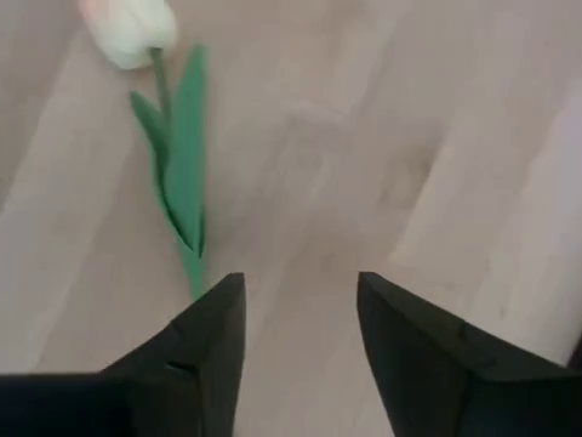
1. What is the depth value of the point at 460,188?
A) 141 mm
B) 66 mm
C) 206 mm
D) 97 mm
C
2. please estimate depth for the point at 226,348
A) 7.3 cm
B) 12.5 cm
A
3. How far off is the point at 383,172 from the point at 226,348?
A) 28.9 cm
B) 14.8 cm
B
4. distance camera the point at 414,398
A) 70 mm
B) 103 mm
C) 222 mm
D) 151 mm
A
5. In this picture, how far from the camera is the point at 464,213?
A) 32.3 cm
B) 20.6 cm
B
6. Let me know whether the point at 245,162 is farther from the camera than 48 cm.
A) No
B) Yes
A
